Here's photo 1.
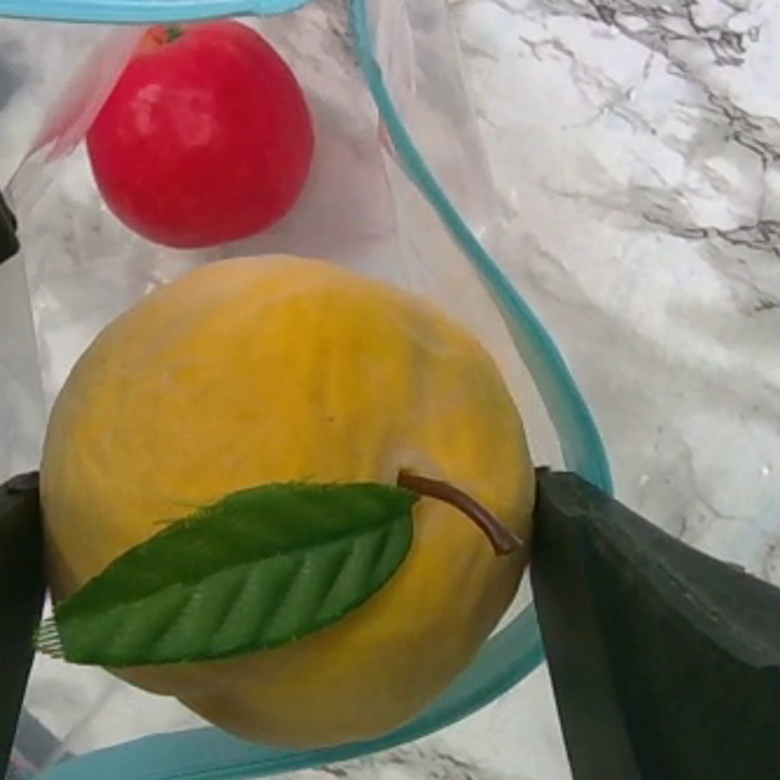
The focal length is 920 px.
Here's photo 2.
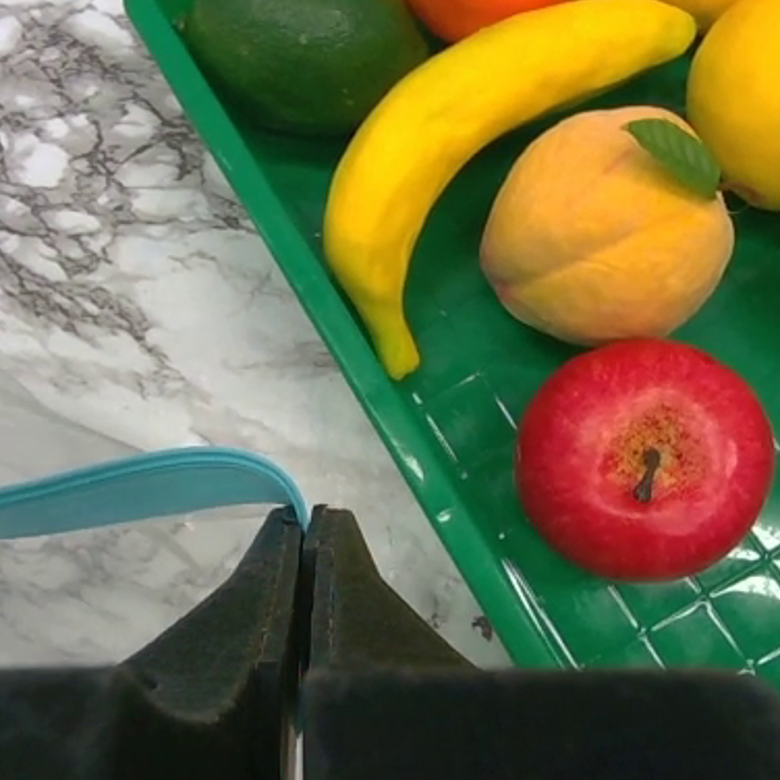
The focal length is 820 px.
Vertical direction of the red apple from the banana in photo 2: down
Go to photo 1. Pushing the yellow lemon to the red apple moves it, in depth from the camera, farther
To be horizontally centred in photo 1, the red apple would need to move right.
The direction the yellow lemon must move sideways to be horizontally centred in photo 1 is right.
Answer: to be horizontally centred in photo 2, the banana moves left.
